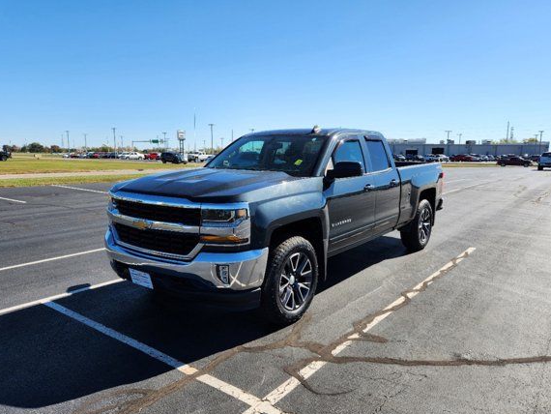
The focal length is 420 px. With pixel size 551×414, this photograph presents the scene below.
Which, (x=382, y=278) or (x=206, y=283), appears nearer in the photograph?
(x=206, y=283)

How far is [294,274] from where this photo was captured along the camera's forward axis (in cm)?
417

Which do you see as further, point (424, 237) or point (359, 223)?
point (424, 237)

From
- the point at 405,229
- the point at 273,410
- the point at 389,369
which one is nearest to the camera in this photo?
the point at 273,410

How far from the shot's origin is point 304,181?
14.1 ft

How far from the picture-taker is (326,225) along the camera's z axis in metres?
4.51

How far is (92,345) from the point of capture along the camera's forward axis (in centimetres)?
377

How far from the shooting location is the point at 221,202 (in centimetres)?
352

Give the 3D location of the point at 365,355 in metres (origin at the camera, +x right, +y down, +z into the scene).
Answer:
(0.78, 1.29, 3.56)

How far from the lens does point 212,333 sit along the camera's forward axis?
4.03m

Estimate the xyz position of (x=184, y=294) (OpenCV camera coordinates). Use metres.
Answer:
(-0.78, 0.75, 3.59)

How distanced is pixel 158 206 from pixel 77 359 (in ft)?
4.74

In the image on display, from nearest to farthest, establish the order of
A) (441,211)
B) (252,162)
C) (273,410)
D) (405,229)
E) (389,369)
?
(273,410) → (389,369) → (252,162) → (405,229) → (441,211)

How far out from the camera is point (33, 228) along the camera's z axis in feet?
30.8

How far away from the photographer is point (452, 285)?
5.42m

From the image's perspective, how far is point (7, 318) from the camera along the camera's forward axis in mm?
4366

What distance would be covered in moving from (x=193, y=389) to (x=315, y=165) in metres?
2.61

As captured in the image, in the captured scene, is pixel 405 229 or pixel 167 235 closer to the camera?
pixel 167 235

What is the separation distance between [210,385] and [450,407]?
68.3 inches

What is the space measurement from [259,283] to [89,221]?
8.11 meters

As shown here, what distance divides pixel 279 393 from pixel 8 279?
455cm

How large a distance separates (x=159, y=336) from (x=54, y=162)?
53316 millimetres

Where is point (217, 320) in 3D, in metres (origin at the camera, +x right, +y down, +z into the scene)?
(-0.61, 1.18, 4.33)
